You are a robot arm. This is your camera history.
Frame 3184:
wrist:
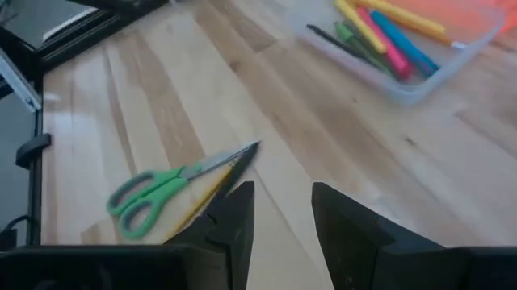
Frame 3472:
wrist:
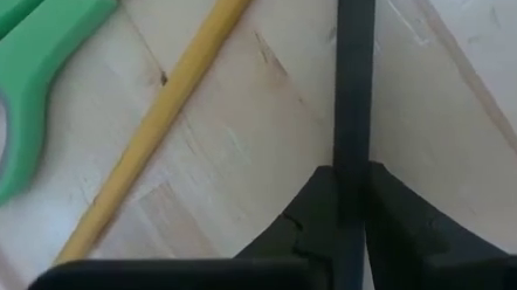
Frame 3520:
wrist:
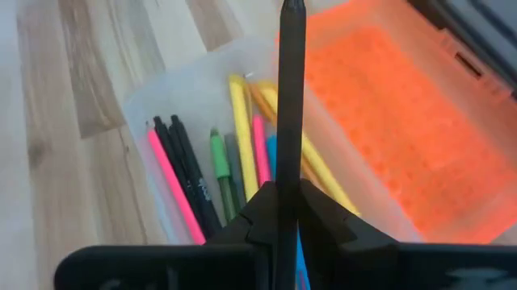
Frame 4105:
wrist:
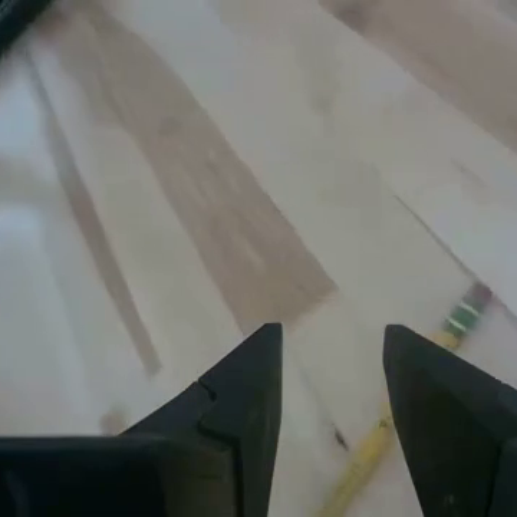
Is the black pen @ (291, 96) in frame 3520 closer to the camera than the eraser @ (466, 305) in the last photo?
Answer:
Yes
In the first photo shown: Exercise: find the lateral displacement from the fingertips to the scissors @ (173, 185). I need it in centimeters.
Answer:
Left by 10.8cm
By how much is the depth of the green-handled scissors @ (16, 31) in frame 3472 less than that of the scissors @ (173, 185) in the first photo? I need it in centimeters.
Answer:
19.6cm
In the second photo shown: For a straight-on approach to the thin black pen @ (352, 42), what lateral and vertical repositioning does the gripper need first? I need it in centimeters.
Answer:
Right by 0.0cm and up by 3.9cm
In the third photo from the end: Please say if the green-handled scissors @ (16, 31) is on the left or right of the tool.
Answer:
Left
